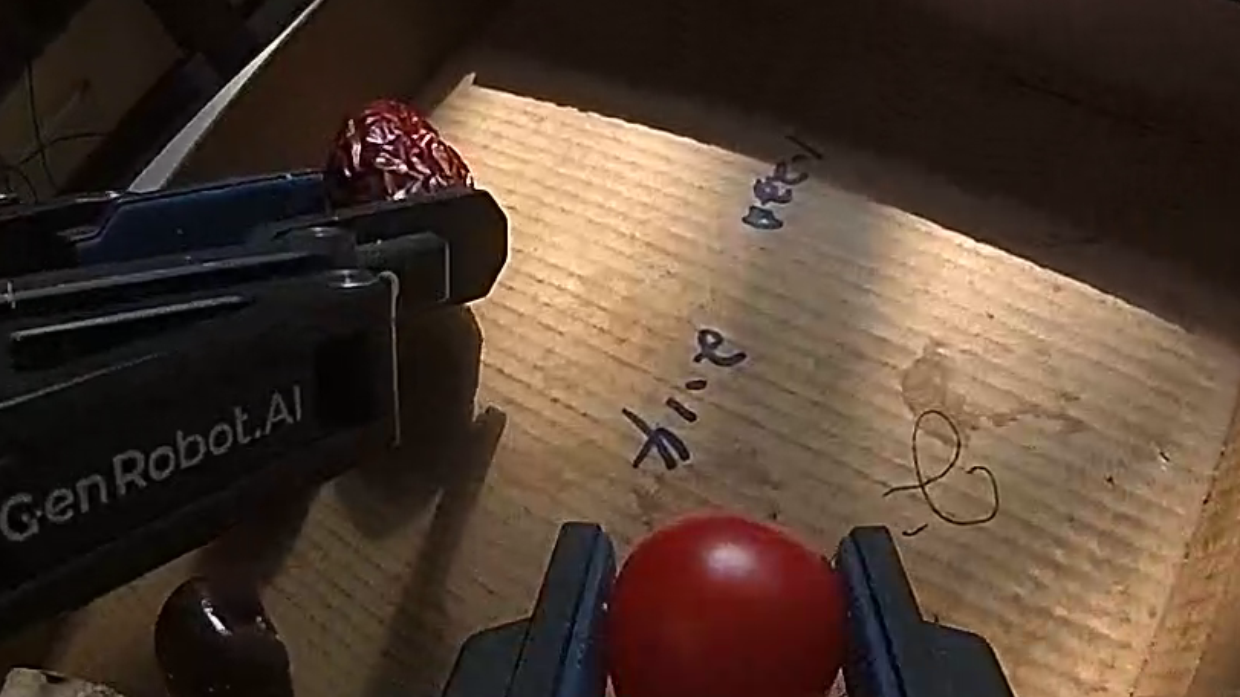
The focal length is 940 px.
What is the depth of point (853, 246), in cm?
17.1
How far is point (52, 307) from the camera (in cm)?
8.2
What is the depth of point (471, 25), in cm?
22.2
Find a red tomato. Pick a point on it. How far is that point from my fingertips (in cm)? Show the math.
Where the fingertips would meet: at (723, 565), depth ≈ 12.9 cm
Red tomato: at (725, 613), depth ≈ 9.9 cm
Ahead = object depth - fingertip depth = 9.9 - 12.9 = -3.0 cm
Right of the fingertips ≈ 0.0 cm
Down from the fingertips ≈ -0.3 cm
Total distance = sqrt(ahead^2 + right^2 + down^2) = sqrt((-3.0)^2 + 0.0^2 + (-0.3)^2) = 3.0 cm
